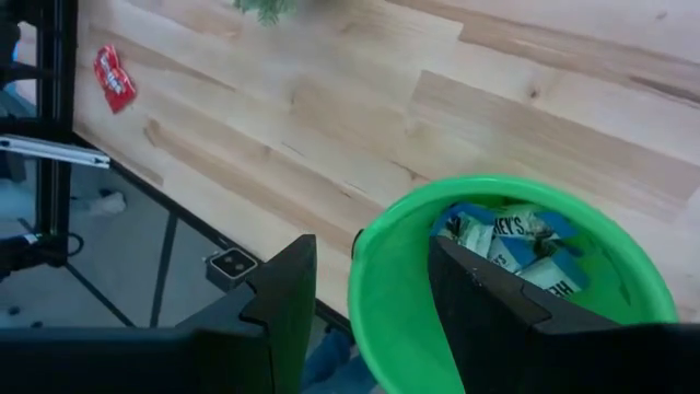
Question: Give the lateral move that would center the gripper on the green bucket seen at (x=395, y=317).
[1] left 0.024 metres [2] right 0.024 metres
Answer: 2

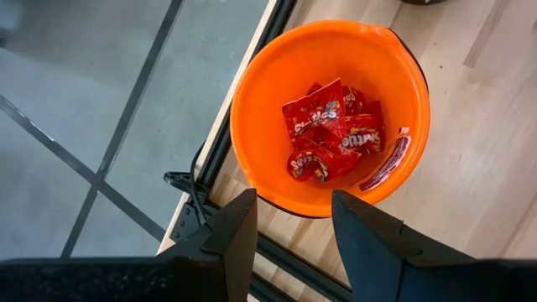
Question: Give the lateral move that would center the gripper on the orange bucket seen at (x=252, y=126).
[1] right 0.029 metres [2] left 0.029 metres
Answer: 2

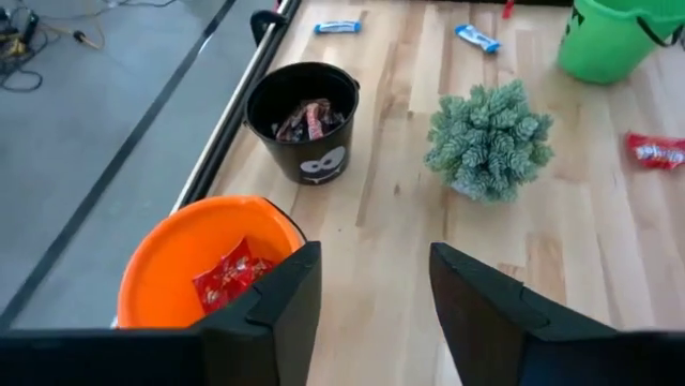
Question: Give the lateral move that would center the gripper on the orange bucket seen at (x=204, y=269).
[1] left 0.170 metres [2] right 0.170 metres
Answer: 1

